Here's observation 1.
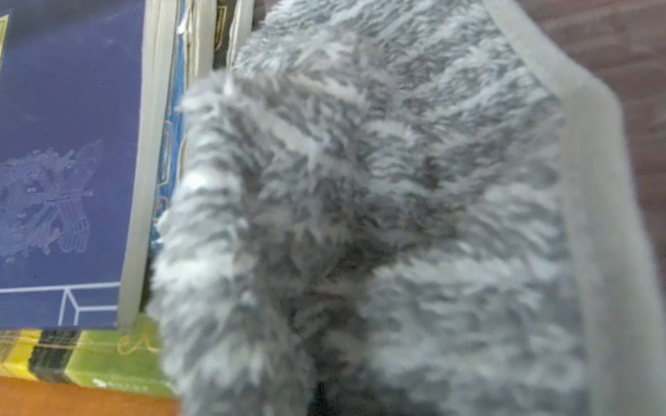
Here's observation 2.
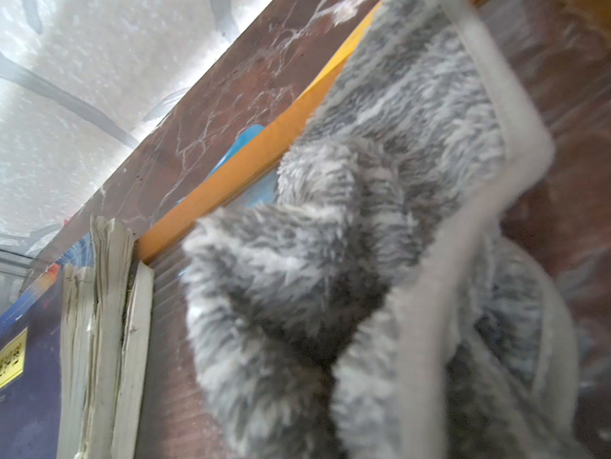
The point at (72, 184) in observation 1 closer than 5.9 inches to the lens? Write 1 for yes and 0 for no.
1
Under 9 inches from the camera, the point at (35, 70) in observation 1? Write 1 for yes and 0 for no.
1
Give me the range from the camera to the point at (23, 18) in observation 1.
5.8 inches
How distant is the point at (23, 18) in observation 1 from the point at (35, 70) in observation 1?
1.2 inches
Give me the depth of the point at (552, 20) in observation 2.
4.7 inches
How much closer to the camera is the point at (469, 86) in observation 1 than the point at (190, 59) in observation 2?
10.0 inches
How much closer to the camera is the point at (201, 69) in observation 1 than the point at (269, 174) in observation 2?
2.3 inches
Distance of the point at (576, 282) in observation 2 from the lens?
3.4 inches
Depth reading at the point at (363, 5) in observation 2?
8.0 inches
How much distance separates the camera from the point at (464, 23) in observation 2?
4.2 inches
